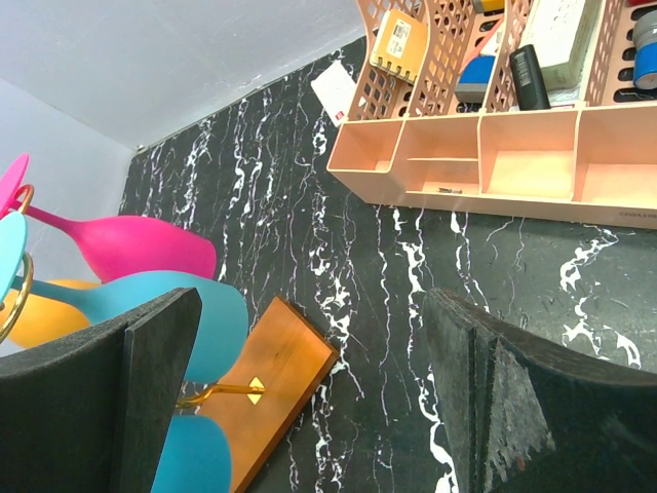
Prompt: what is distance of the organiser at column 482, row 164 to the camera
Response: 38.8 cm.

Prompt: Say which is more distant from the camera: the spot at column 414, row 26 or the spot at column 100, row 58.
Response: The spot at column 100, row 58.

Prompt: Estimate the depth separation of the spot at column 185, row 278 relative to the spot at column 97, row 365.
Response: 21.0 cm.

